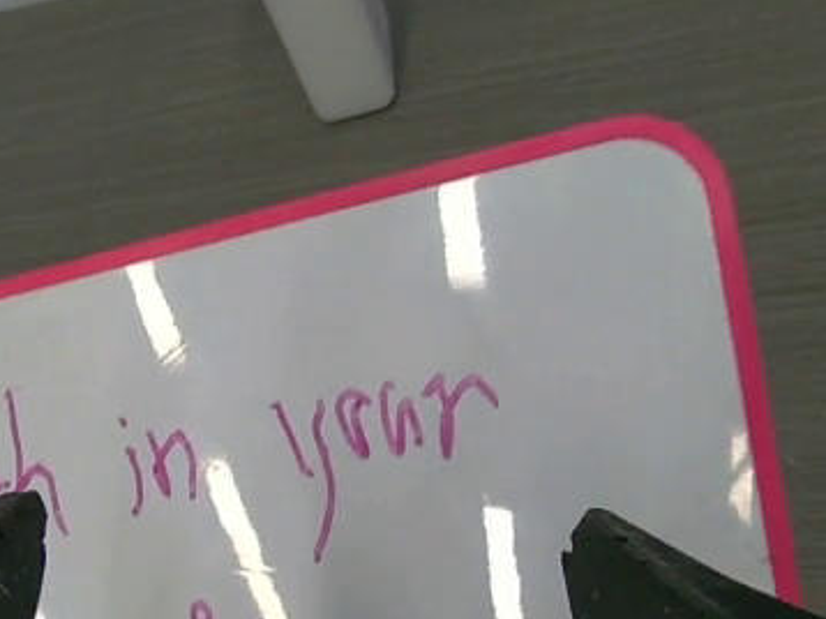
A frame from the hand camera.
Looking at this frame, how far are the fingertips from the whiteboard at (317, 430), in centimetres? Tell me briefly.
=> 13.0 centimetres, roughly.
